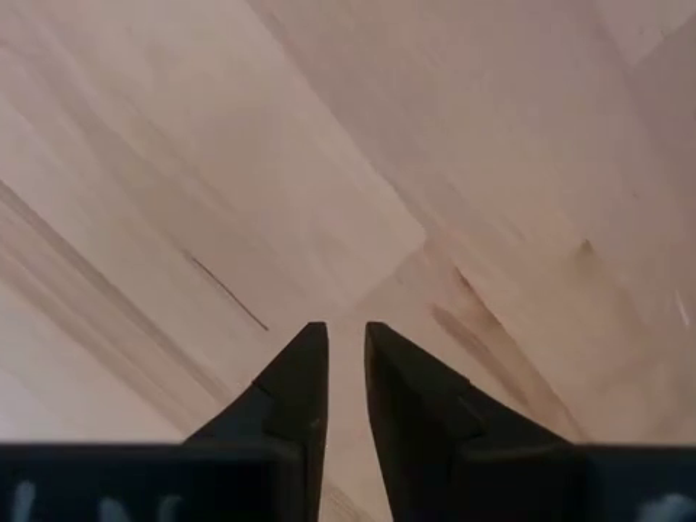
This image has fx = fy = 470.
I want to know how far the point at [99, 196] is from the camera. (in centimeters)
14.0
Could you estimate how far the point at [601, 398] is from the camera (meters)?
0.201
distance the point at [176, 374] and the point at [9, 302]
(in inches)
2.3
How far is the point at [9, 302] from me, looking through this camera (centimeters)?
14.0
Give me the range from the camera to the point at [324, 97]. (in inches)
5.9
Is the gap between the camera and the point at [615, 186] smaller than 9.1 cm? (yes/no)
No
